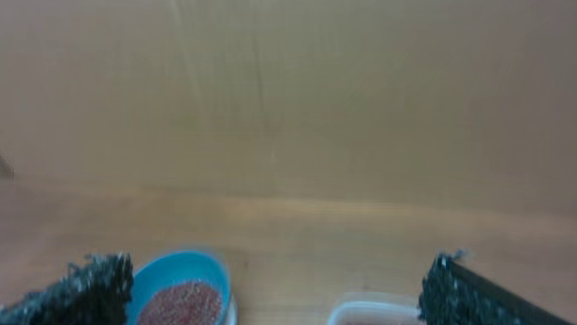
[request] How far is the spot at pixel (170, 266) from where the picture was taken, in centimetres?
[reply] 49.0cm
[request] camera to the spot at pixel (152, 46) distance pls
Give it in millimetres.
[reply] 566mm
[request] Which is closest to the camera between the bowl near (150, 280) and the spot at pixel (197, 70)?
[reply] the bowl near (150, 280)
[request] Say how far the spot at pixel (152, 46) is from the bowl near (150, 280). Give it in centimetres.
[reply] 41.9cm
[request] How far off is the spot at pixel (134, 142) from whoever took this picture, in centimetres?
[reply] 71.5cm
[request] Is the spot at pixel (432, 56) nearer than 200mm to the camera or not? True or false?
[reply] false
